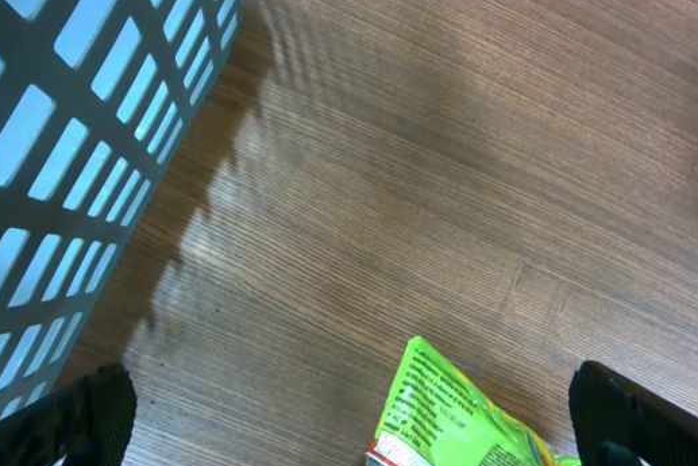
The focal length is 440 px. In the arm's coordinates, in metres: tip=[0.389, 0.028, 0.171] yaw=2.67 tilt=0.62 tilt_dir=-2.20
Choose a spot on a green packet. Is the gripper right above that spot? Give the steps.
Green packet: pixel (444, 432)
Going straight down, the gripper lands at: (319, 331)
Offset right in the picture ≈ 0.072 m
Offset up in the picture ≈ -0.055 m
Picture right, in the arm's axes = (cos(yaw), sin(yaw)) = (cos(2.67), sin(2.67)) = (-0.891, 0.454)
Picture up, in the arm's axes = (-sin(yaw), cos(yaw)) = (-0.454, -0.891)
Move = offset right · picture right + offset up · picture up = 0.072 · (-0.891, 0.454) + (-0.055) · (-0.454, -0.891) = (-0.039, 0.082) m
New position = tip + move = (0.389, 0.028) + (-0.039, 0.082) = (0.350, 0.110) m
Distance to move = √((-0.039)² + 0.082²) = 0.091 m
Lined up (within 0.02 m)? 0.091 ≥ 0.02, so no
